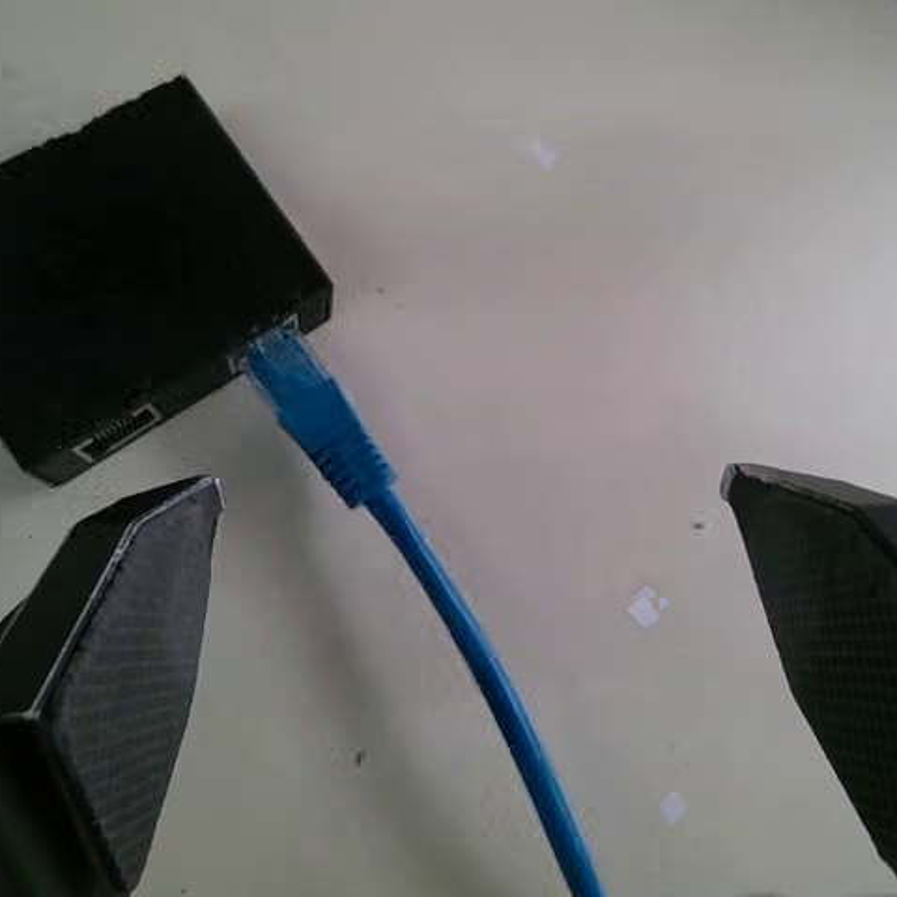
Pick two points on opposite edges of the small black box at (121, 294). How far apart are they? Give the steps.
Actual size ≈ 5.2 cm
Opposite edges: (31, 150), (189, 403)
Apparent size = √((189 − 31)² + (403 − 150)²) = 298 px
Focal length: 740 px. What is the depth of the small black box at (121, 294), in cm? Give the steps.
Depth = focal length × actual size / apparent size = 740 × 5.2 / 298 = 12.9 cm
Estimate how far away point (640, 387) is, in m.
0.155
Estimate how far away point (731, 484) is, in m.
0.098
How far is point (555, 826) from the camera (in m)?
0.124
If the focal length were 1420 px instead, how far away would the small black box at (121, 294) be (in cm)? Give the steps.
Depth = focal length × actual size / apparent size = 1420 × 5.2 / 298 = 24.8 cm
